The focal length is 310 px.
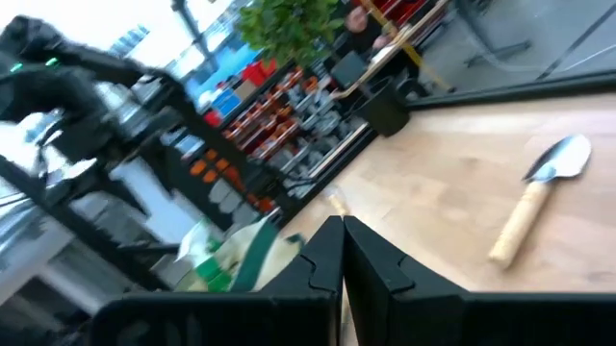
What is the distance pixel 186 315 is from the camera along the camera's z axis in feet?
0.113

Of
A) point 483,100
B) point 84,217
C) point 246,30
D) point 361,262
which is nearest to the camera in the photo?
point 361,262

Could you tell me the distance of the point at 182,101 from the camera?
627 millimetres

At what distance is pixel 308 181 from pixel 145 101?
1.335 ft

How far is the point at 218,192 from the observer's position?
309.2 cm

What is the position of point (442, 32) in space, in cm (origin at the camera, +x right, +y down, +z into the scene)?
(200.5, -219.5, 468.5)

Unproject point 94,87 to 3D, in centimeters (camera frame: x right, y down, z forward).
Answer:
(-27.1, -11.2, 38.8)

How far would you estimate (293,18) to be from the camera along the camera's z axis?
1.918 feet

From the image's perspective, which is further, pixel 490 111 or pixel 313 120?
pixel 313 120

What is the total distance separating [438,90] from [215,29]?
9.816 feet

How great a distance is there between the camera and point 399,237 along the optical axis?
402 millimetres

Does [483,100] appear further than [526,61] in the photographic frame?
No

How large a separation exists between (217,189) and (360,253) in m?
3.146

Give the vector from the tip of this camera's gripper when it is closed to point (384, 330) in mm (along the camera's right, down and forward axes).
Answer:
(4, 12, -48)

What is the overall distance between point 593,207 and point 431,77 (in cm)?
396.2

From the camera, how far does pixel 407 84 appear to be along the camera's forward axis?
0.765 metres

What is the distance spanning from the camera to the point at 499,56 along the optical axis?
2865mm

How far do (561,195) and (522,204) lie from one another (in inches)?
1.31

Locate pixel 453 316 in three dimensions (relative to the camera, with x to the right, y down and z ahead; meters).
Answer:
(0.017, 0.016, 0.036)

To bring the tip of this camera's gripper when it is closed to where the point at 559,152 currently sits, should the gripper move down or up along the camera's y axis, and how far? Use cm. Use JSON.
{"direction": "up", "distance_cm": 4.3}

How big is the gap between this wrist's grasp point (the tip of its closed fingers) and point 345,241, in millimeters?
22

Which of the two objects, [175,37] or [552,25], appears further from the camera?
[175,37]

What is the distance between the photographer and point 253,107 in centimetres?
247.7

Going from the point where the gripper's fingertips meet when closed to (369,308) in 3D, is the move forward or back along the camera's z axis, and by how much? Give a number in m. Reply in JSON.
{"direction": "back", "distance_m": 0.038}

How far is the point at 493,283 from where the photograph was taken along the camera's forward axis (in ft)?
0.862

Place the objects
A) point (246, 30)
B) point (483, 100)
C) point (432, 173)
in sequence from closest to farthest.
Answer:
point (432, 173)
point (483, 100)
point (246, 30)

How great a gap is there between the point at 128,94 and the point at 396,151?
20.61 inches
